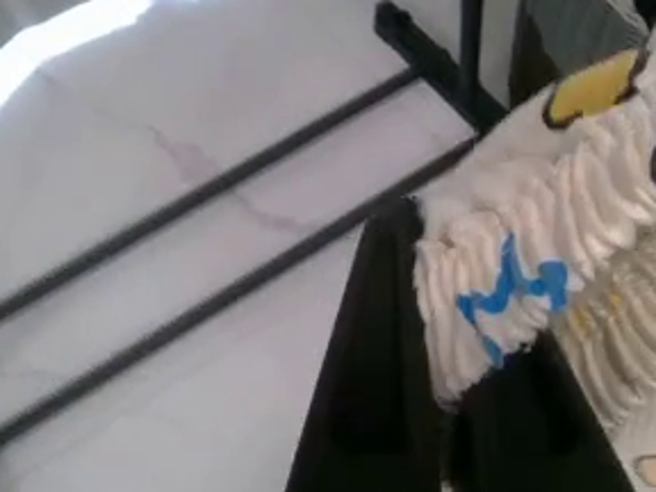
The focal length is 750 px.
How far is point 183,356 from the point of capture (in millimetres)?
797

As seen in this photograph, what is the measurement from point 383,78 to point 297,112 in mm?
125

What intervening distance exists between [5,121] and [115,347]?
0.386 meters

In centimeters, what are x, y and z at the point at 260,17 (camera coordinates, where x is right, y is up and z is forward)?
(-9.5, 32.5, 105.7)

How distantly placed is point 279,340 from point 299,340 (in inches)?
0.87

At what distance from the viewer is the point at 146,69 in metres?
1.024

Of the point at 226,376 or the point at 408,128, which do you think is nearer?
the point at 226,376

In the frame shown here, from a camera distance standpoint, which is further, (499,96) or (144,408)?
(499,96)

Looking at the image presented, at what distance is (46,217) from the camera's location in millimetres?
916

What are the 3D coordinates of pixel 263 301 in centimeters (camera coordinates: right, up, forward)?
(-7.1, -6.3, 82.1)

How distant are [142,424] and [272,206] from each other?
0.292 m

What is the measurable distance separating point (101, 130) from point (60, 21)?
0.671 ft

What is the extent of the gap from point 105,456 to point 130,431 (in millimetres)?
33

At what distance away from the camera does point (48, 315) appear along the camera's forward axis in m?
0.841

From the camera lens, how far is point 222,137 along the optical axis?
0.956 m

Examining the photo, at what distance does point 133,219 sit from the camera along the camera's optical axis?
2.963 ft

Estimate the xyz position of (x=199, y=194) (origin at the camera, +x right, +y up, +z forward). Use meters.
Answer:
(-0.156, 0.061, 0.907)

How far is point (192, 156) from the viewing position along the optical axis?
3.103 ft

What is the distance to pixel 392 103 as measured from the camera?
0.956 m

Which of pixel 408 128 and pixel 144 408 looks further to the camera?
pixel 408 128

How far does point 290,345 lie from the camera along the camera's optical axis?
2.597ft
